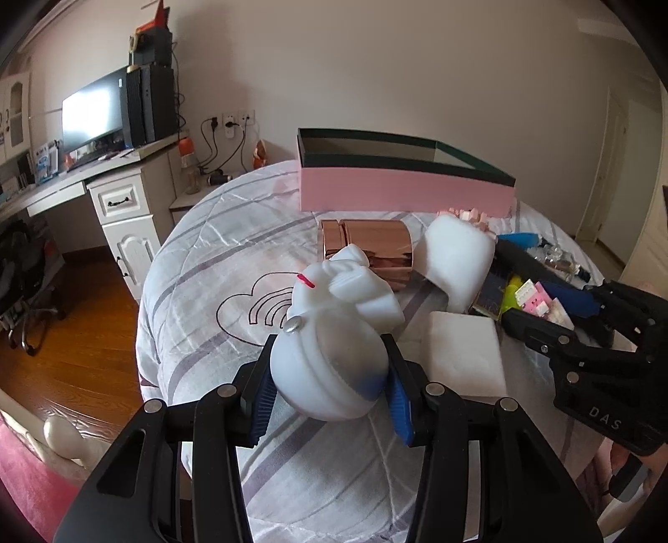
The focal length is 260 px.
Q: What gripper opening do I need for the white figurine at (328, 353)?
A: Approximately 3.8 centimeters.
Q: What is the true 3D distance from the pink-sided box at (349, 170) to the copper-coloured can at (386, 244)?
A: Approximately 12.6 centimeters.
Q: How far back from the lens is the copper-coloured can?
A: Approximately 14.0 centimeters.
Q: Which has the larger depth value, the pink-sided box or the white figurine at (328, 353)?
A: The pink-sided box.
